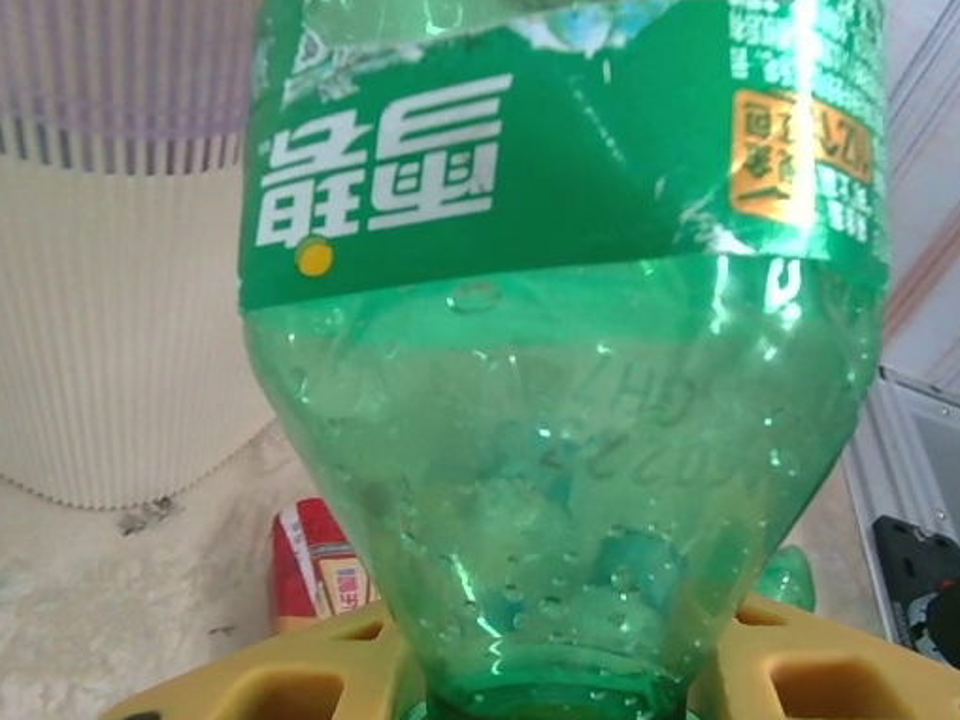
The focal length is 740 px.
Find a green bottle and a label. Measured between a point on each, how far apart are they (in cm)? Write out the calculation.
Green bottle: at (564, 274), depth ≈ 5.4 cm
Label: at (640, 127), depth ≈ 5.4 cm
Offset across the image ≈ 1.2 cm
Depth offset = 5.4 − 5.4 = 0.0 cm
Straight-line distance = √(offset across the image² + depth offset²) = √(1.2² + 0.0²) = 1.2 cm
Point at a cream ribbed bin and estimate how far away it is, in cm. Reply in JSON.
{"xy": [100, 19], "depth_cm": 19.0}
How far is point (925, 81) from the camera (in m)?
0.56
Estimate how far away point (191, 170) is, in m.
0.23
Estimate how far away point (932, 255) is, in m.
0.64
